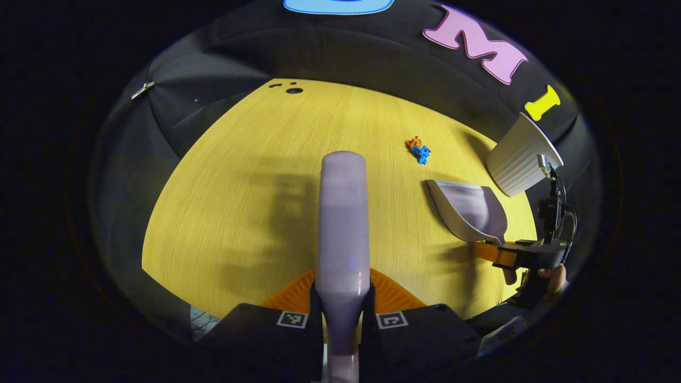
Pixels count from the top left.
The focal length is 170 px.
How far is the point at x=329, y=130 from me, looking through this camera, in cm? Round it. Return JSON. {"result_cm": 34}
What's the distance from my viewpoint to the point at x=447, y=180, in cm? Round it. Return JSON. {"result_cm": 33}
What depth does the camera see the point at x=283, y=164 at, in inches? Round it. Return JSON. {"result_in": 11}
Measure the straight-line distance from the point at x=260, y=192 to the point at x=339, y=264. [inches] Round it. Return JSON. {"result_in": 8}
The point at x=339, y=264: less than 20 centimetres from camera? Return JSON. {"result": true}
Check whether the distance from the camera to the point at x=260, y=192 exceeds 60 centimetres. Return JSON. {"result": false}
